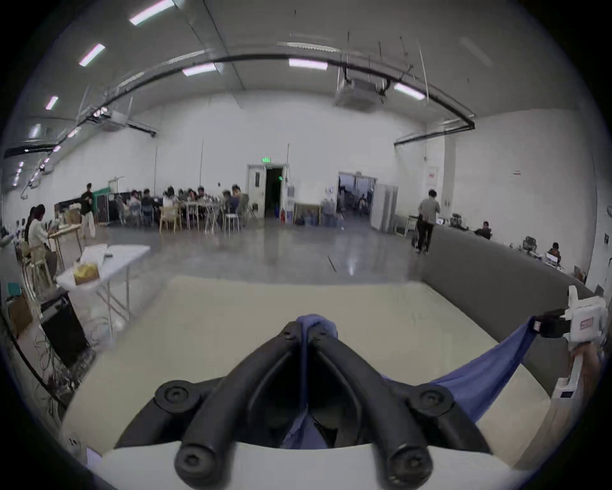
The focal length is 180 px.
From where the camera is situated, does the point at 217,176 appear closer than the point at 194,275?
No

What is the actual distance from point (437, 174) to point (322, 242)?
6.297 meters

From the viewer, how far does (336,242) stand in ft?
14.889

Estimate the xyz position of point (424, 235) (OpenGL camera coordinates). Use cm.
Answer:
(312.5, 26.3, -412.3)

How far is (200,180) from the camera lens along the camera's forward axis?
20.113ft

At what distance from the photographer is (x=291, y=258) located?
316.1cm

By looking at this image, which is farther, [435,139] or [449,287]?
[435,139]

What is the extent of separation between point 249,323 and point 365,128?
807.6 centimetres

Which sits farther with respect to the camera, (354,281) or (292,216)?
(292,216)

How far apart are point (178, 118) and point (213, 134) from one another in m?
2.138

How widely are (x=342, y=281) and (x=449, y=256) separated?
1538 millimetres

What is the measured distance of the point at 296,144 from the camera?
624.4 cm

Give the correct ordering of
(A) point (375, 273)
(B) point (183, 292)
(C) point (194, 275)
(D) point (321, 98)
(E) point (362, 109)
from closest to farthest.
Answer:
(B) point (183, 292) < (C) point (194, 275) < (A) point (375, 273) < (E) point (362, 109) < (D) point (321, 98)

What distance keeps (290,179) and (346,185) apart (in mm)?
2450

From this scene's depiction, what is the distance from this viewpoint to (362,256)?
364.3 centimetres

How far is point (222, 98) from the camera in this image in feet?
17.144

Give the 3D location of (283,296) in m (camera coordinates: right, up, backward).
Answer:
(-0.136, -0.302, -1.053)

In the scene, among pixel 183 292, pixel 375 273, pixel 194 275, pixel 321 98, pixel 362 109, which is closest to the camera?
pixel 183 292

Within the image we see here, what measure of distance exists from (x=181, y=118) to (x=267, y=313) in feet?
28.671

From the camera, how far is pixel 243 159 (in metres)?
6.168

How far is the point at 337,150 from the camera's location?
6.462 meters

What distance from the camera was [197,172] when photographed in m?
6.020

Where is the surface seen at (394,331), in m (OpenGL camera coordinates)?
(0.447, -0.431, -0.780)
